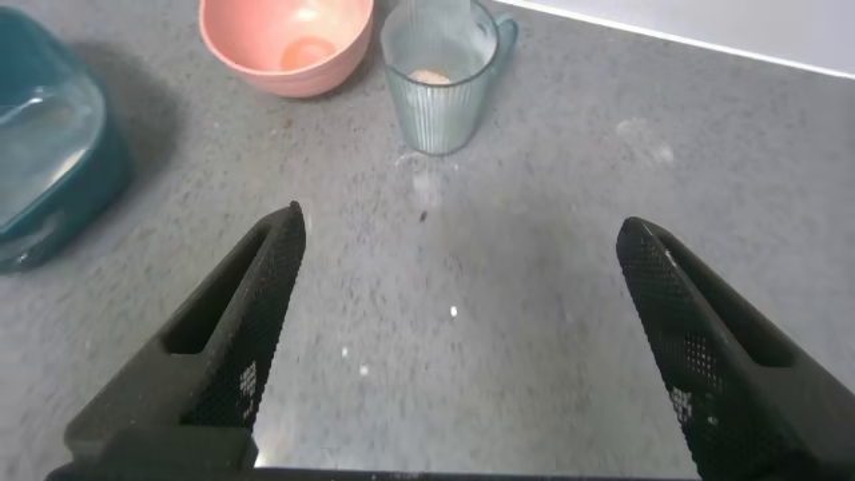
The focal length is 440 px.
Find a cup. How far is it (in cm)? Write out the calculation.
Position in the image: (444, 59)
Edges: (382, 47), (487, 94)
Size in the image = √((487 − 382)² + (94 − 47)²) = 115 px
True size ≈ 8.3 cm
Distance = focal length × true size / size in the image = 440 × 8.3 / 115 = 31.8 cm
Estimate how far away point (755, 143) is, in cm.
39.3
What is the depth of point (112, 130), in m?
0.336
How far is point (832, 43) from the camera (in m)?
0.389
